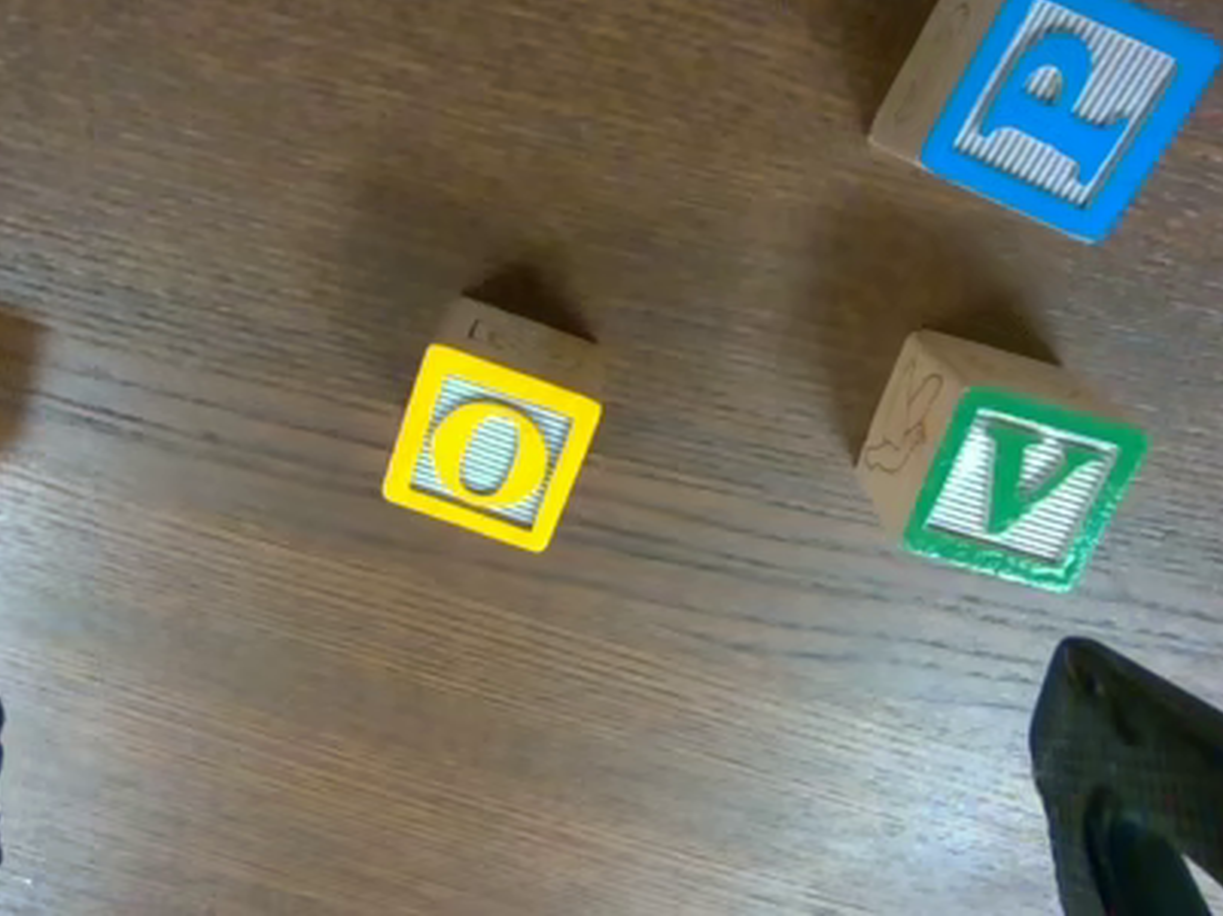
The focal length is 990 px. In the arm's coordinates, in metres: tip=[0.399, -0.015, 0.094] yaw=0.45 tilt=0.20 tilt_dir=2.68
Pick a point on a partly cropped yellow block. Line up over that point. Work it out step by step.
Partly cropped yellow block: pixel (500, 418)
Spot straight below the gripper: (537, 445)
Gap right in the image ≈ -0.007 m
Gap up in the image ≈ 0.004 m
Image right, in the arm's axes = (cos(yaw), sin(yaw)) = (cos(0.45), sin(0.45)) = (0.900, 0.435)
Image up, in the arm's axes = (-sin(yaw), cos(yaw)) = (-0.435, 0.900)
Move = gap right × image right + gap up × image up = -0.007 × (0.900, 0.435) + 0.004 × (-0.435, 0.900) = (-0.008, 0.001) m
New position = tip + move = (0.399, -0.015) + (-0.008, 0.001) = (0.391, -0.014) m
Length of the move = √((-0.008)² + 0.001²) = 0.008 m
Lined up to begin with (within 0.02 m)? 0.008 < 0.02, so yes
